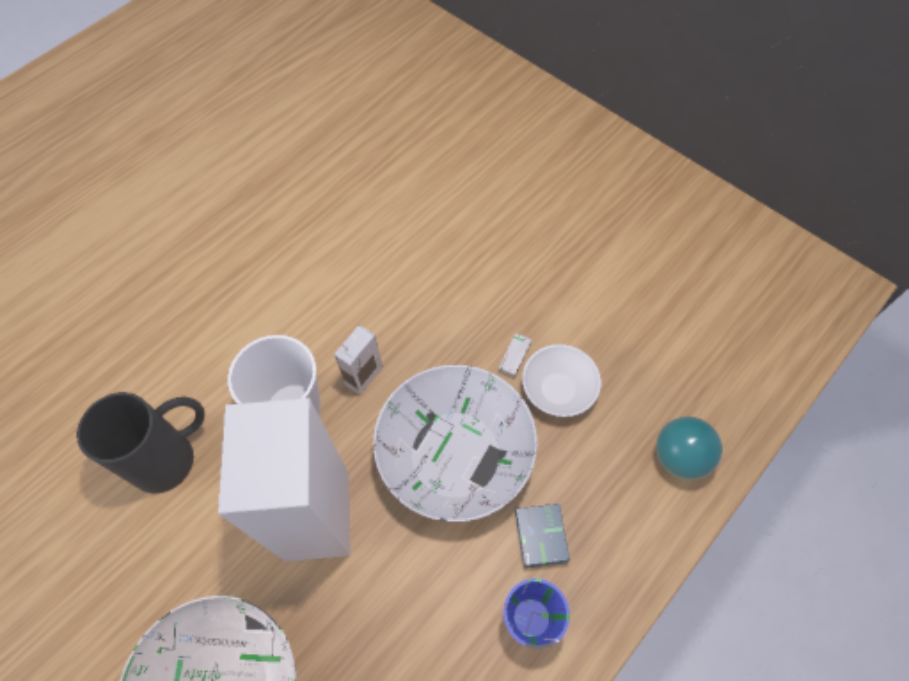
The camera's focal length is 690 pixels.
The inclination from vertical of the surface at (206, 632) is 57 deg.
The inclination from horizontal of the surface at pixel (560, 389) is 0 deg.
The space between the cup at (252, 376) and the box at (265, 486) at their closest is 1.4 inches.
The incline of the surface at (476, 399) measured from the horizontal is 52 deg.
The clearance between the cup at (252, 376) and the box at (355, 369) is 0.9 inches.
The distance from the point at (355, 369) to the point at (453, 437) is 5.2 inches.
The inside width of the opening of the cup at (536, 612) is 2.2 inches.
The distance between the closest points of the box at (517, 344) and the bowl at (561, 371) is 0.6 inches.
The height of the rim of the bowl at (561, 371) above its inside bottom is 1.0 inches.
